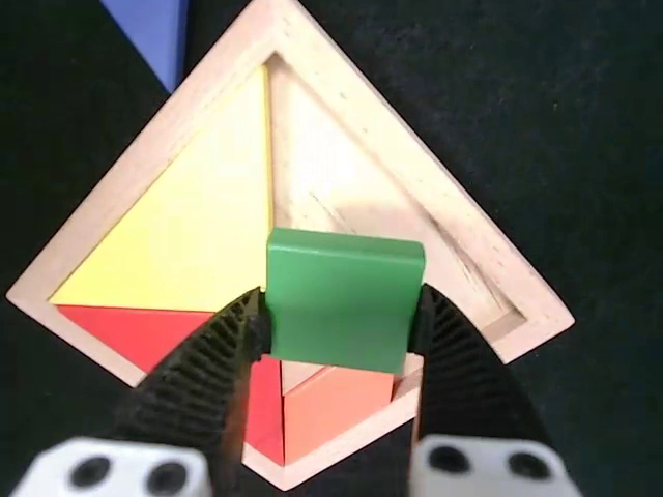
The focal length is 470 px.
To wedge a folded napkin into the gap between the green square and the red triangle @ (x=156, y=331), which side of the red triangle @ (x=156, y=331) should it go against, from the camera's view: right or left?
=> Right.
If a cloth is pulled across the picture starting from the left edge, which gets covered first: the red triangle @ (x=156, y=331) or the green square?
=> The red triangle.
